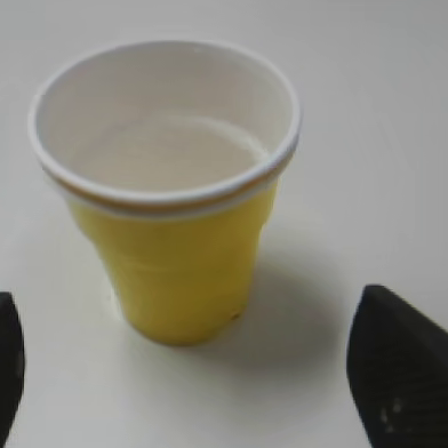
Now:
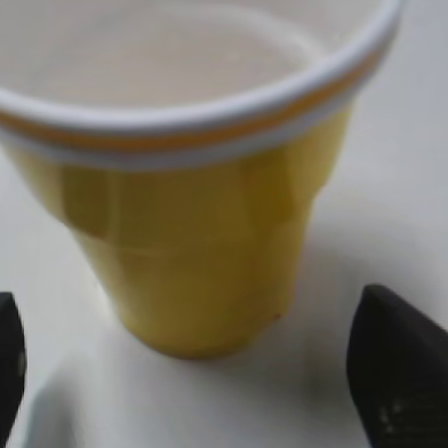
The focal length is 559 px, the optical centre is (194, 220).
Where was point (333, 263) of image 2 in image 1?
[277, 278]
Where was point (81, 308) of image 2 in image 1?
[96, 312]
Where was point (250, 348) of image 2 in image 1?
[219, 337]
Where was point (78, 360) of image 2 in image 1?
[96, 349]
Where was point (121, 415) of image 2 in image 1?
[129, 384]
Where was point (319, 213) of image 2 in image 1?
[268, 243]
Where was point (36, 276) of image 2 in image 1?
[60, 290]
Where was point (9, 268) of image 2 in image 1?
[40, 285]
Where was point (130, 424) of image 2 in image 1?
[136, 390]
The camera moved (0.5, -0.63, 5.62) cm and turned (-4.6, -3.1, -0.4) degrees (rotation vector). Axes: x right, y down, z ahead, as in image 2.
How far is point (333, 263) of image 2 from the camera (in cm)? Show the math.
In image 1: (277, 278)
Lens distortion: small
With the camera's turn undone = (277, 278) rotated by (4.6, 3.1, 0.4) degrees = (307, 234)
Parallax in y = 234 - 263 = -29 px
Pixels from centre = 234 - 220 = 14 px
Depth = (focal length × move down - pixels from centre × move ahead) / parallax = (559 × (-0.63) - 14 × 5.62) / (-29) = (-352.17 - 78.68) / (-29) = -430.85 / (-29) = 14.9 cm
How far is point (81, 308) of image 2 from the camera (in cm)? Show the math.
In image 1: (96, 312)
Lens distortion: small
With the camera's turn undone = (96, 312) rotated by (4.6, 3.1, 0.4) degrees = (127, 265)
Parallax in x = 127 - 81 = 46 px
Pixels from centre = 127 - 194 = -67 px
Depth = (focal length × move right - pixels from centre × move ahead) / parallax = (559 × 0.5 - (-67) × 5.62) / 46 = (279.5 - (-376.54)) / 46 = 656.04 / 46 = 14.3 cm
